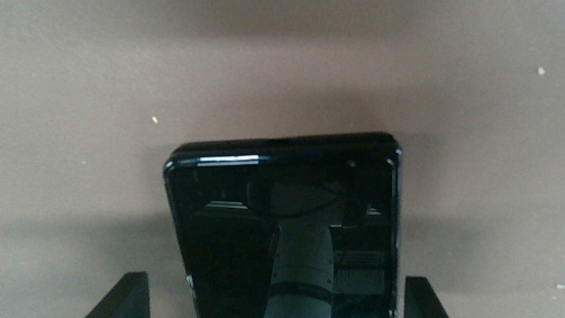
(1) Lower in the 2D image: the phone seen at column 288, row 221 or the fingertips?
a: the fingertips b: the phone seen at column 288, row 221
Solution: a
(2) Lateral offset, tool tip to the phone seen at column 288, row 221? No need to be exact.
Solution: right 4 millimetres
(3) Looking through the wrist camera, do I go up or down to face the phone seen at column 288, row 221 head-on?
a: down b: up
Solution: b
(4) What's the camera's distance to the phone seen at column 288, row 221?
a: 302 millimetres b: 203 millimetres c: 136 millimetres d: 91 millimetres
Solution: c
